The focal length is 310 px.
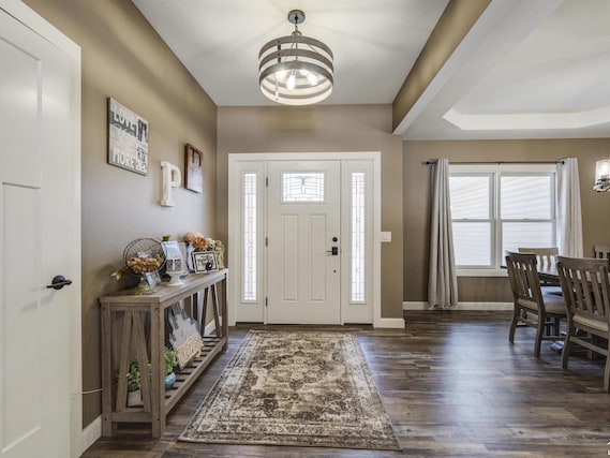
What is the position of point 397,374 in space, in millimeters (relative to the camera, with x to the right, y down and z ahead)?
(784, 1237, 2631)

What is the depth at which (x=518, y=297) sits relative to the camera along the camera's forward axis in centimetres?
339

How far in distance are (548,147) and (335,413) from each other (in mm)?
5012

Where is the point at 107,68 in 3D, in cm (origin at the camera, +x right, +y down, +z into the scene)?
(-122, -100, 193)

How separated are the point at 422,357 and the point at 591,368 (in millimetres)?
1438

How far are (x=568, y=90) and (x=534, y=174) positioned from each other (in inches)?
60.1

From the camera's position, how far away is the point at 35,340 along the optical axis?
142 centimetres

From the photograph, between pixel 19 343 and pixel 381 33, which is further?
pixel 381 33

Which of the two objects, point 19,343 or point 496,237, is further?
point 496,237

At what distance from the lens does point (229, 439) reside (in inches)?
71.4

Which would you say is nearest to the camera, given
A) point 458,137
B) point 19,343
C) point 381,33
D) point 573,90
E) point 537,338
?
point 19,343

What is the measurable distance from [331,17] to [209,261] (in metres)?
2.28

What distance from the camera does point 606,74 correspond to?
3.12 m

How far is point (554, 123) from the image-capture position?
14.0ft

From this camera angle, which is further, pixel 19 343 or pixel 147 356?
pixel 147 356

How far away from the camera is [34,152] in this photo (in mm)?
1412

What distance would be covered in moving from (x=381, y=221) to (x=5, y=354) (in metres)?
3.51

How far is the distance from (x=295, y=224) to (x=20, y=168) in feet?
9.53

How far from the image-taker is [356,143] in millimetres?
3955

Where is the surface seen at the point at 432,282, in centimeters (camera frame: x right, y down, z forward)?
(189, 79, 458)

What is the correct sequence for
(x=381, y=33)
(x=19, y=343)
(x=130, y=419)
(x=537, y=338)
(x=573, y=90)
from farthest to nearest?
(x=573, y=90), (x=537, y=338), (x=381, y=33), (x=130, y=419), (x=19, y=343)

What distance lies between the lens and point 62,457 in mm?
1570

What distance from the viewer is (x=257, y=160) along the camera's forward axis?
4027mm
